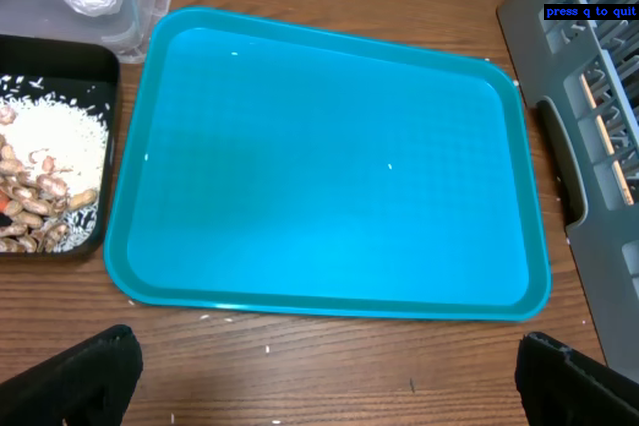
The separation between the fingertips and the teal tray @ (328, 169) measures 0.307 metres.
